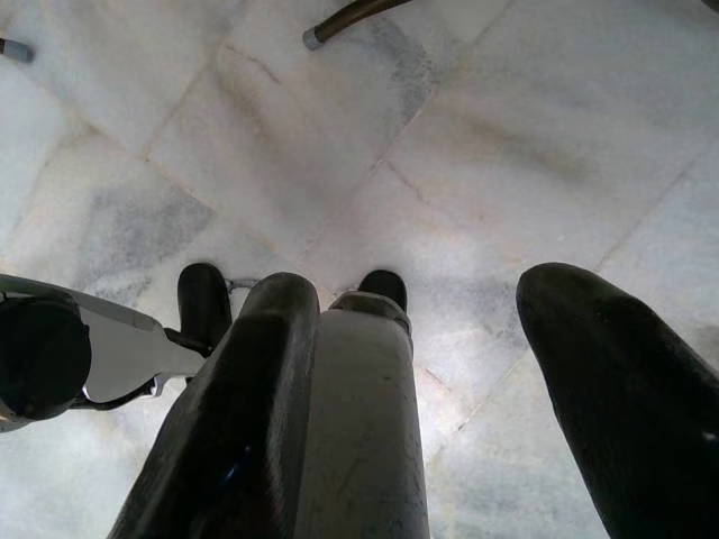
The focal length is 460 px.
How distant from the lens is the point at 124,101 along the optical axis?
2.134ft

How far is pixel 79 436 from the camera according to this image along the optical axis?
671 millimetres

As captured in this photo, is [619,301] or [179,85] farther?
[179,85]

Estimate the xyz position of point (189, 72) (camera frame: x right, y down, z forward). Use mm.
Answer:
(-240, -271, 643)

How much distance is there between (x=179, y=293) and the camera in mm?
636

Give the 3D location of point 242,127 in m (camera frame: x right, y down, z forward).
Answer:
(-0.164, -0.191, 0.639)

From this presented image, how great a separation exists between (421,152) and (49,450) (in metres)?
0.701

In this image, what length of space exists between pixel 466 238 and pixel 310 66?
0.322 meters

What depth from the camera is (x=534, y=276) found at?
0.316 ft

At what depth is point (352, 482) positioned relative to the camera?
10.6 centimetres

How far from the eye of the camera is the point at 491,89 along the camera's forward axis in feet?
2.010

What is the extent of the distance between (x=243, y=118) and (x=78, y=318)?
0.399 metres

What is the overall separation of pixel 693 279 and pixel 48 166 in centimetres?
92.1

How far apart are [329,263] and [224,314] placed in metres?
0.161

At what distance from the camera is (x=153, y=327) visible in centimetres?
41.4

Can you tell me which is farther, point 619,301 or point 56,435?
point 56,435

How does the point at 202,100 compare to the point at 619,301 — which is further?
the point at 202,100

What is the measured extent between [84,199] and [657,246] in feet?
2.650

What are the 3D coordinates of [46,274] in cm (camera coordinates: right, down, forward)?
(-45.9, 1.7, 66.5)

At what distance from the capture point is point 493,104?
0.613 meters

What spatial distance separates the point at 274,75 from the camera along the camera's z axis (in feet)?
2.080
